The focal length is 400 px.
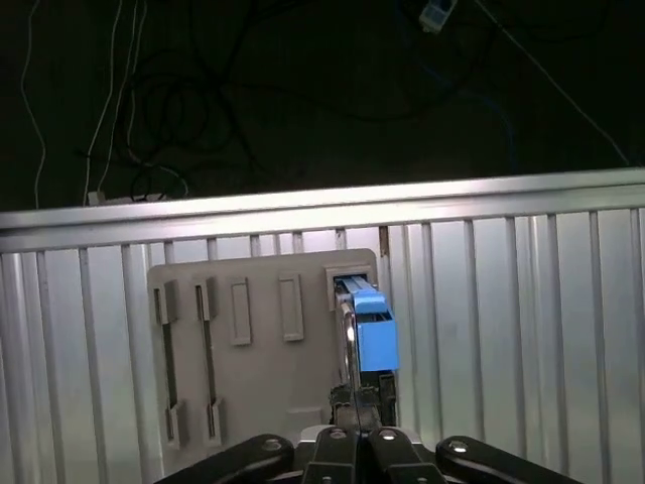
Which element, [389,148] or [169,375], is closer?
[169,375]

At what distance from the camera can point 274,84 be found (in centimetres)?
117.7

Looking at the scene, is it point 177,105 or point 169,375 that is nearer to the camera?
point 169,375

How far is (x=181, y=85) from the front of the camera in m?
1.181

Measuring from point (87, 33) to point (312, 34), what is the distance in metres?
0.681

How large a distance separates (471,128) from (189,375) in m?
1.115

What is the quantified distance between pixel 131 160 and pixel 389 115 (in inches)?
30.92

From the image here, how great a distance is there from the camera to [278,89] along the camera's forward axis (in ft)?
3.864

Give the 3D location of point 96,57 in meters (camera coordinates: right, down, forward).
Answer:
(-0.681, -0.569, 1.188)

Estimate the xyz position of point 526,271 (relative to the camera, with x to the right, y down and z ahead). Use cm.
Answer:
(19.2, 2.3, 37.2)

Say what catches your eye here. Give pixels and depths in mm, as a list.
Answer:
- grey holder block [256,387]: 363 mm
- disk [370,328]: 212 mm
- ribbed aluminium table [503,333]: 373 mm

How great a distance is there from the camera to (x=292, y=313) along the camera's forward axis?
353mm

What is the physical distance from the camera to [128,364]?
1.207ft

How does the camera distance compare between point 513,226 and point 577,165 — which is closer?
point 513,226

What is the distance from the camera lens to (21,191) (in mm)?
1199

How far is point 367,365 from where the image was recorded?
0.211 meters

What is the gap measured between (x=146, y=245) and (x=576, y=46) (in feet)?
4.523

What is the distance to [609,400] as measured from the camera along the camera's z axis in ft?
1.232
